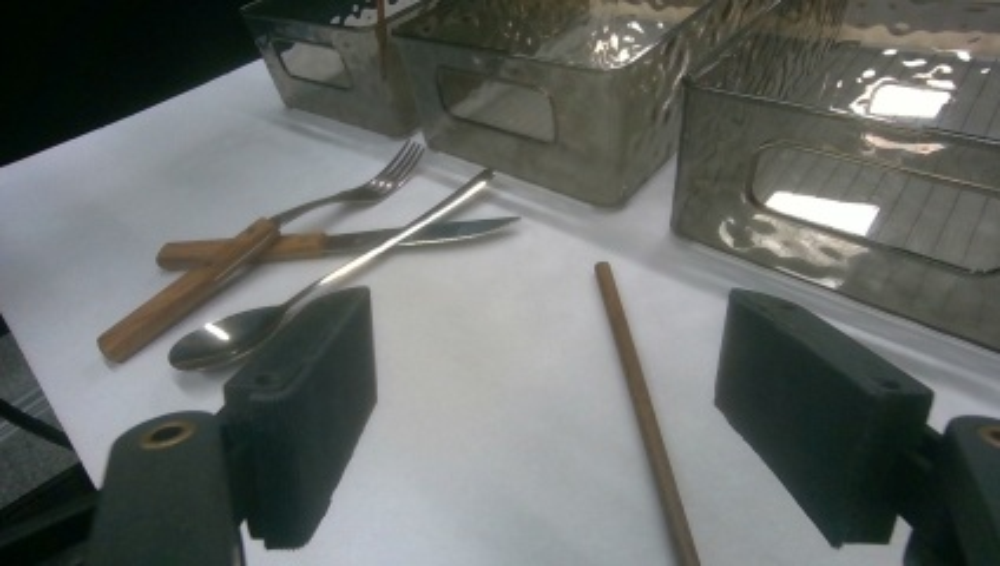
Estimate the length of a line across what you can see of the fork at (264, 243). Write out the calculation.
Actual size ≈ 20.5 cm
Edge pixels: (99, 347), (421, 146)
Size in the image = sqrt((421 - 99)^2 + (347 - 146)^2) = 380 px
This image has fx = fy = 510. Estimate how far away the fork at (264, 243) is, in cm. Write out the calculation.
Depth = focal length * actual size / size in the image = 510 * 20.5 / 380 = 27.5 cm
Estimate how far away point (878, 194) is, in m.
0.238
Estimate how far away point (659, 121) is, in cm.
26.2
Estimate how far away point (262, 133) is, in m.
0.398
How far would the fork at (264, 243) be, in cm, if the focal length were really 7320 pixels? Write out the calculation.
Depth = focal length * actual size / size in the image = 7320 * 20.5 / 380 = 394.9 cm
